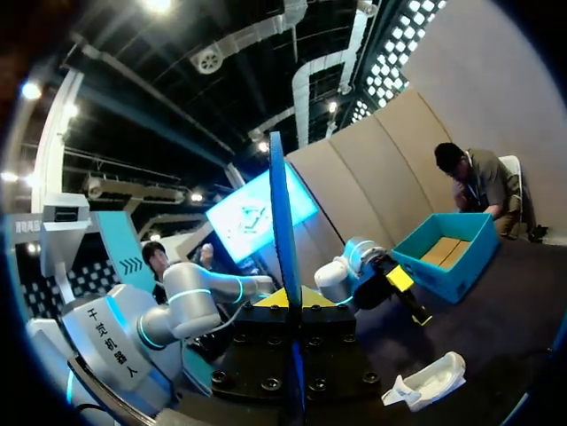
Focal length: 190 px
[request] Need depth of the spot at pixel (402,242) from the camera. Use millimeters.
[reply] ~726 mm
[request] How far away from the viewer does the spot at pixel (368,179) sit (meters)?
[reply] ~2.220 m
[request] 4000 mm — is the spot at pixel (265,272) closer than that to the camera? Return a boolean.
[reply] True
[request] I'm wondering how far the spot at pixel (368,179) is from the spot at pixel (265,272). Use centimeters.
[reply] ~175.2 cm
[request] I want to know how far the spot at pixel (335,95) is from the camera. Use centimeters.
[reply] ~492.5 cm
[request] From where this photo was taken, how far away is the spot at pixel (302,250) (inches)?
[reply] ~80.8 in
